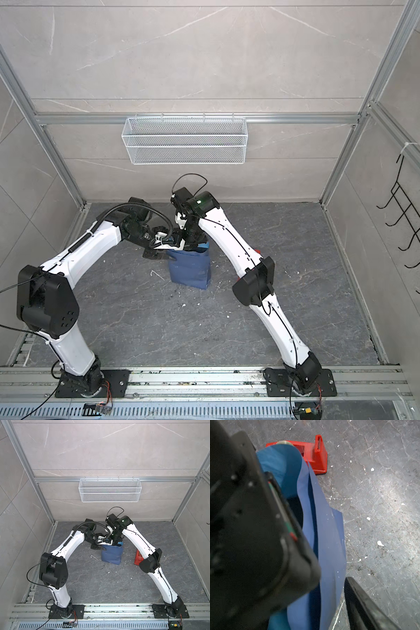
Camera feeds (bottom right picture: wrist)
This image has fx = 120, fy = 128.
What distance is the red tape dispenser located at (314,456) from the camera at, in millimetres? 269
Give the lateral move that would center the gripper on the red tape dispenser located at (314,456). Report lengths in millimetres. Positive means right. +12
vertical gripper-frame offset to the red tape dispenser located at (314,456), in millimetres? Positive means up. +90
